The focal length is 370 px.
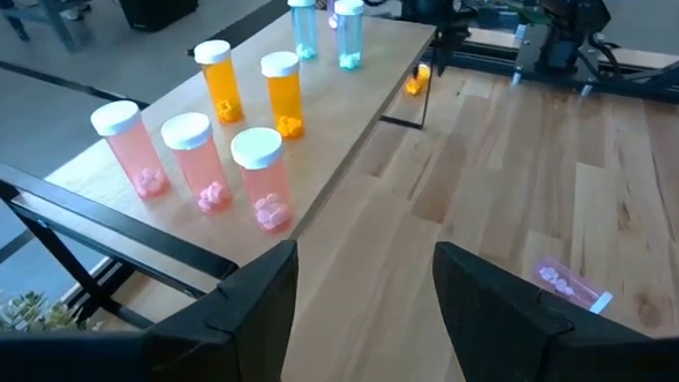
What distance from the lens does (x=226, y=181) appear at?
266 mm

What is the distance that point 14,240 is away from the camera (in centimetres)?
148.0

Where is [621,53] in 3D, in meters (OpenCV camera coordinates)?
(0.482, -0.234, 0.633)

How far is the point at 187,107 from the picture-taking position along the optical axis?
13.24 inches

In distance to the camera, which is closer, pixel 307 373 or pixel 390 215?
pixel 307 373

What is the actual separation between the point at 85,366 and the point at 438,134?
537 millimetres

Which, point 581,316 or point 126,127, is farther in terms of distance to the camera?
point 126,127

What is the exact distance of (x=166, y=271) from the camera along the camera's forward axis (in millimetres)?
212

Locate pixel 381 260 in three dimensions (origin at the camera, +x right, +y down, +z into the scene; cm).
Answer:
(4.3, 7.2, 38.9)

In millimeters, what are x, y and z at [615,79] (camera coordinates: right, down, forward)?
(432, -175, 582)

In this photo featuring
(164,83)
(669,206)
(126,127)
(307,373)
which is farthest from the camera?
(164,83)

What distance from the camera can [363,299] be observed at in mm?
358

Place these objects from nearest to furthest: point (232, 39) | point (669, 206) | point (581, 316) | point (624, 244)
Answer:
1. point (581, 316)
2. point (624, 244)
3. point (669, 206)
4. point (232, 39)

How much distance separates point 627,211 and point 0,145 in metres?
2.567

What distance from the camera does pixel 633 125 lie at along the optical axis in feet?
1.747

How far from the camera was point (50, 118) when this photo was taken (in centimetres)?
207.1

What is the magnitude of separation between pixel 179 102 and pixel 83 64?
280.9 cm

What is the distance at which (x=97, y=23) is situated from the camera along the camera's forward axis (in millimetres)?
2976

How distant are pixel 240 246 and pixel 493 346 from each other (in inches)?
6.85

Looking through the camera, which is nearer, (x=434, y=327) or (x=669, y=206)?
(x=434, y=327)

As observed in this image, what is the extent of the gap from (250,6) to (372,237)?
3.309 metres

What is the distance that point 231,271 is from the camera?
0.573 feet

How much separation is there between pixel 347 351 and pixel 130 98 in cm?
234.5
